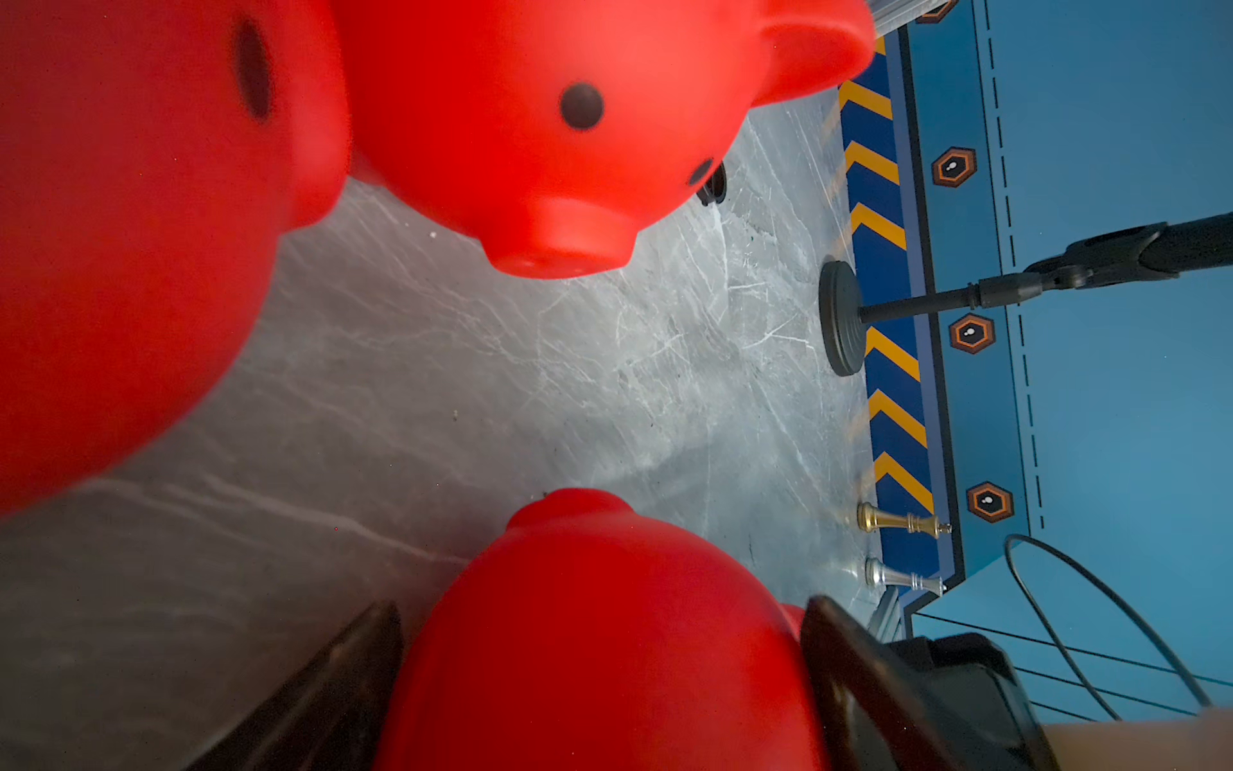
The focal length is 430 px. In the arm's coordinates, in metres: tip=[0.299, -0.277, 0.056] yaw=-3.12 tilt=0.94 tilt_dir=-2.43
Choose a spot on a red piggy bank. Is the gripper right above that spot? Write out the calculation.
Red piggy bank: at (546, 119)
Going straight down, the gripper lands at: (603, 623)
Error right in the picture ≈ -0.028 m
Error up in the picture ≈ 0.089 m
Picture right, in the arm's axes = (cos(yaw), sin(yaw)) = (cos(-3.12), sin(-3.12)) = (-1.000, -0.022)
Picture up, in the arm's axes = (-sin(yaw), cos(yaw)) = (0.022, -1.000)
Move = error right * picture right + error up * picture up = -0.028 * (-1.000, -0.022) + 0.089 * (0.022, -1.000) = (0.030, -0.088) m
Target = tip + move = (0.299, -0.277) + (0.030, -0.088) = (0.329, -0.365) m
Length of the move = sqrt(0.030^2 + (-0.088)^2) = 0.093 m
Lined up (within 0.02 m)? 0.093 >= 0.02, so no
